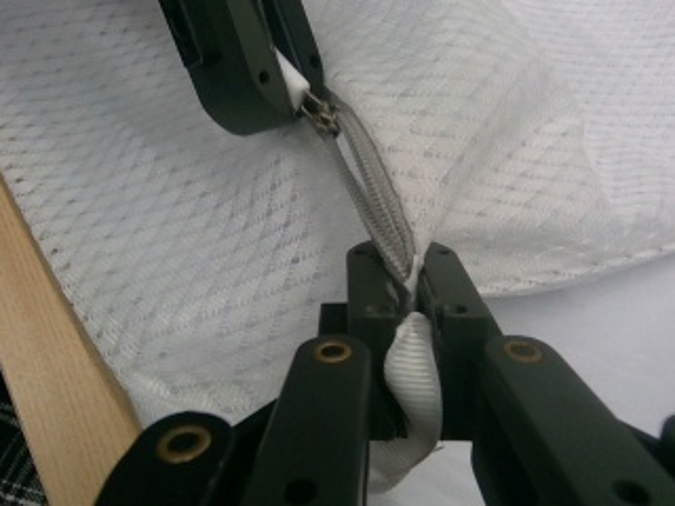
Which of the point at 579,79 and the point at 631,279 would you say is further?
the point at 579,79

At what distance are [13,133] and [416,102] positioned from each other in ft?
0.485

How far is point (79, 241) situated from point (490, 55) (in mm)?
142

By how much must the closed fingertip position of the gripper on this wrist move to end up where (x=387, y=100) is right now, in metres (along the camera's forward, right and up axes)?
(0.009, -0.001, 0.047)

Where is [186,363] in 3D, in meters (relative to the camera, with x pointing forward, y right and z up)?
(0.123, -0.040, -0.029)

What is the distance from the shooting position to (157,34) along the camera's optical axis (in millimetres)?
175

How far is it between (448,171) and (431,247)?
0.071 feet

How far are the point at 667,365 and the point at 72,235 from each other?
19.3 cm

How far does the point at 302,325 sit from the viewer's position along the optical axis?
0.129 meters

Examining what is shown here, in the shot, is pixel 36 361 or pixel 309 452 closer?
pixel 309 452

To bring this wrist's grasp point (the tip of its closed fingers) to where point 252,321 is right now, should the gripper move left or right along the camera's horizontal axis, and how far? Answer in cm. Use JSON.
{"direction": "left", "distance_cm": 3.8}

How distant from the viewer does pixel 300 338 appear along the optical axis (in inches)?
5.01

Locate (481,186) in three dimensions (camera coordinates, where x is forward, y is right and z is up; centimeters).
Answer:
(12.9, 4.1, 1.9)

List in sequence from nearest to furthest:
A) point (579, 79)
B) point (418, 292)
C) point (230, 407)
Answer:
point (418, 292), point (230, 407), point (579, 79)

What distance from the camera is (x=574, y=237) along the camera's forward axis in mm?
134

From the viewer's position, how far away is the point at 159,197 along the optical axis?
0.505ft

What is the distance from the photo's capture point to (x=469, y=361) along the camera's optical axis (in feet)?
0.245

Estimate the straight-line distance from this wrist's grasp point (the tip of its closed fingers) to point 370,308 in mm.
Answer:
32

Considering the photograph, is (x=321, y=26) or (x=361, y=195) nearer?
(x=361, y=195)

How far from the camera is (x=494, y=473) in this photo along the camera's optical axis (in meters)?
0.066

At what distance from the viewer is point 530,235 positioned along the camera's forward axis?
0.132 m

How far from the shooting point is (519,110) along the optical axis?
0.138 m

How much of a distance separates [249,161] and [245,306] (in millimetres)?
51

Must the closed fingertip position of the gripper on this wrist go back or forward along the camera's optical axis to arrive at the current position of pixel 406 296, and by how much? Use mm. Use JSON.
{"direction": "back", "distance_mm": 22}

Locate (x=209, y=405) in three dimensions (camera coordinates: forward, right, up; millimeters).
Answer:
(116, -32, -38)

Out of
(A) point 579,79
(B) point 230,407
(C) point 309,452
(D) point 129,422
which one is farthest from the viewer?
(A) point 579,79

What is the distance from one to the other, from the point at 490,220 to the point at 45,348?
0.142m
